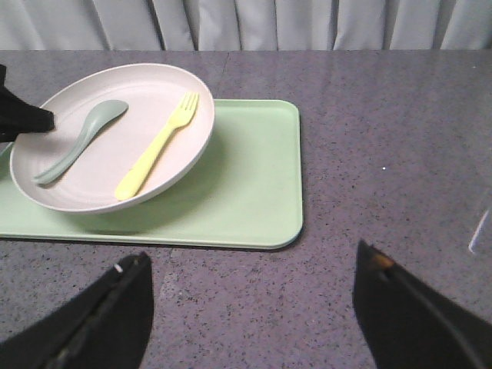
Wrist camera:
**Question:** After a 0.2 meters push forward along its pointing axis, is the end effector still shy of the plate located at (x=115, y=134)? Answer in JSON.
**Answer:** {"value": true}

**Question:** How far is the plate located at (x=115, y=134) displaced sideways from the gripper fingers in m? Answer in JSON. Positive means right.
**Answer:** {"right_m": -0.168}

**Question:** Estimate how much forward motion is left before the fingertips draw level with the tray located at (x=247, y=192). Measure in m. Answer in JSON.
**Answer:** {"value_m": 0.295}

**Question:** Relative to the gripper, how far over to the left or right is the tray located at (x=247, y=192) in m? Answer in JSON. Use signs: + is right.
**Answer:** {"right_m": -0.001}

